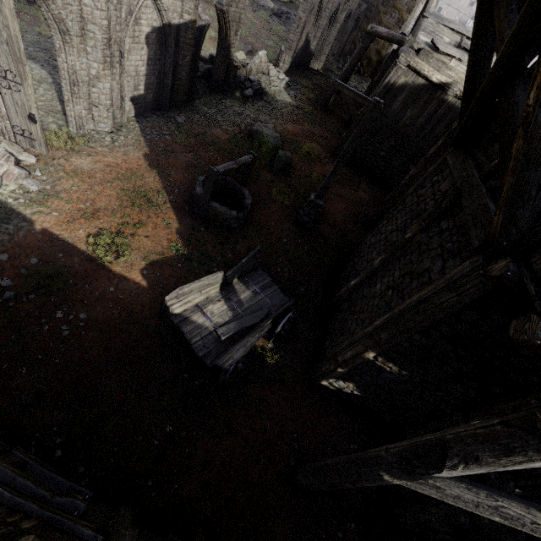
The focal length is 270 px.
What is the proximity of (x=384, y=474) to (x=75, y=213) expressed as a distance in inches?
362

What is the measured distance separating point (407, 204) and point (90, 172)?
9851 mm

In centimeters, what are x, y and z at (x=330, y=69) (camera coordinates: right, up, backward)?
(593, 1970, -2655)

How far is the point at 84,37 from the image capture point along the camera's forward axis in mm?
7910

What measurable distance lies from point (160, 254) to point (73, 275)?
2131 millimetres

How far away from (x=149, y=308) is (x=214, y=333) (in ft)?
6.47

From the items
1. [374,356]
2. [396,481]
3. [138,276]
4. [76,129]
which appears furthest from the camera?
[76,129]

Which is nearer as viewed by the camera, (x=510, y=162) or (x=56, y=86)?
(x=510, y=162)

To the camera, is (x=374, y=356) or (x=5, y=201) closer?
(x=374, y=356)

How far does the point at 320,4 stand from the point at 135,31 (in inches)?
629

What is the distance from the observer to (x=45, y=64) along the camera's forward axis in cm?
1116

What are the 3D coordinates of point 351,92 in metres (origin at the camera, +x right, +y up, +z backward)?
(2.34, 5.15, -7.84)

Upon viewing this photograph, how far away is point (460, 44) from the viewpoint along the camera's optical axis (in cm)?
1197

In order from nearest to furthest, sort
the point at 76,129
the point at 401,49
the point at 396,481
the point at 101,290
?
the point at 396,481 → the point at 101,290 → the point at 76,129 → the point at 401,49

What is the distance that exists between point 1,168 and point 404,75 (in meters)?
15.7

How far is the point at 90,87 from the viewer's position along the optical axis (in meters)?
8.87

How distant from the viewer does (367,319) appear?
6.16 m

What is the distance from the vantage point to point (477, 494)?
11.4 feet

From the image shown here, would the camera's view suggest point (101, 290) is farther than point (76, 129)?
No

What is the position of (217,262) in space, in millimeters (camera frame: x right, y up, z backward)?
(-1656, 252, -8477)

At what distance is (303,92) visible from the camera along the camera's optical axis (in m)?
18.6

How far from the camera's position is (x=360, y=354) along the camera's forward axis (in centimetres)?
581

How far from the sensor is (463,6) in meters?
49.9
